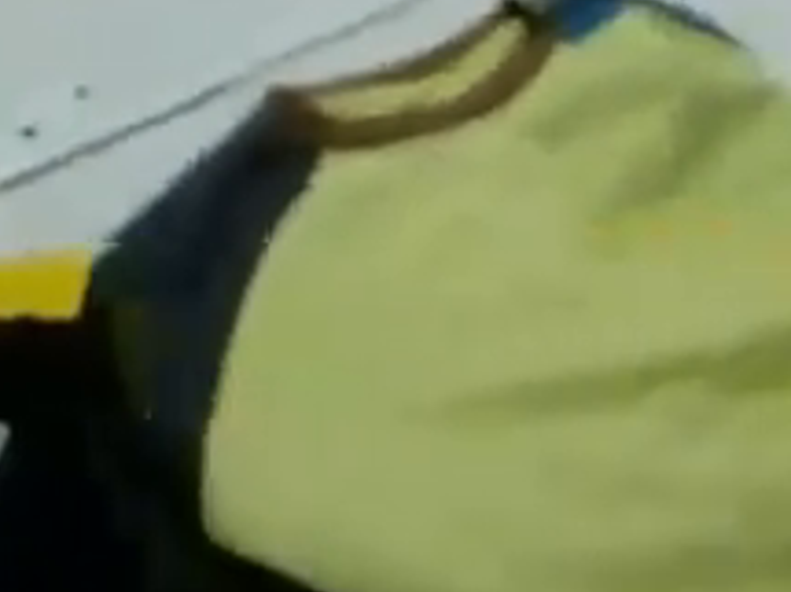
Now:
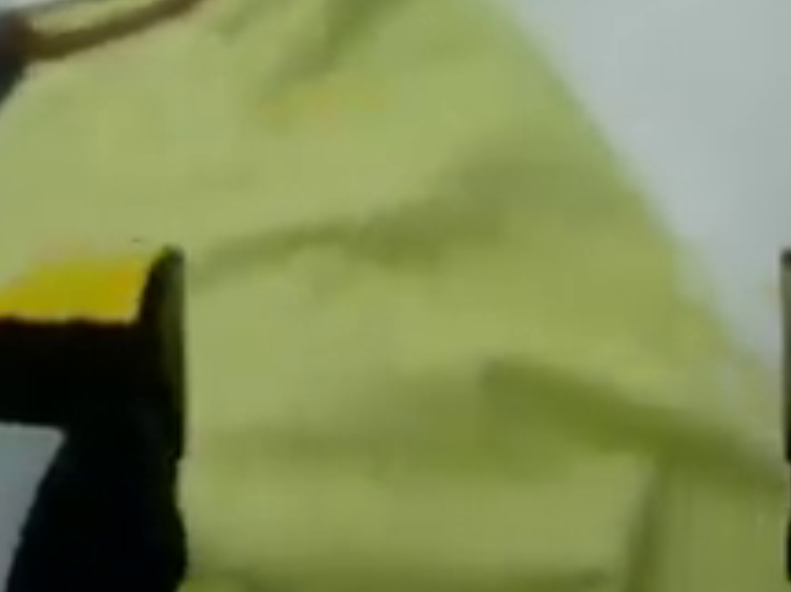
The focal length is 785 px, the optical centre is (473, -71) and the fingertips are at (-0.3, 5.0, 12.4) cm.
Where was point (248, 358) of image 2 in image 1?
[599, 491]
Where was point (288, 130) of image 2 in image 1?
[624, 253]
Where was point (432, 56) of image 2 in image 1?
[774, 182]
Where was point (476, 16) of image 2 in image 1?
out of view
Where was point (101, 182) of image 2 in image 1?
[416, 296]
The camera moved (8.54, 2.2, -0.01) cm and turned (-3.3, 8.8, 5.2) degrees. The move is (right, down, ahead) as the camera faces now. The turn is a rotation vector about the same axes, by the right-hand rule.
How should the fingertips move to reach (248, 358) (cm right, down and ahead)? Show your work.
In image 1: (599, 491)
Lens distortion: too large to triangulate
Estimated depth ≈ 17.2 cm
Right of the camera ≈ -5.7 cm
Down from the camera ≈ 10.9 cm
Offset = (right, down, depth) − fingertips = (-5.7, 10.9, 17.2) − (-0.3, 5.0, 12.4) = (-5.4, 5.9, 4.8) cm
Is that point where the fingertips would close? no
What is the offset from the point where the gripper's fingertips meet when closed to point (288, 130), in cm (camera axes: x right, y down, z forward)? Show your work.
In image 1: (624, 253)
Lens distortion: too large to triangulate
Estimated depth ≈ 24.9 cm
Right of the camera ≈ -6.1 cm
Down from the camera ≈ 6.7 cm
Offset = (right, down, depth) − fingertips = (-6.1, 6.7, 24.9) − (-0.3, 5.0, 12.4) = (-5.8, 1.7, 12.5) cm
Is that point where the fingertips would close? no
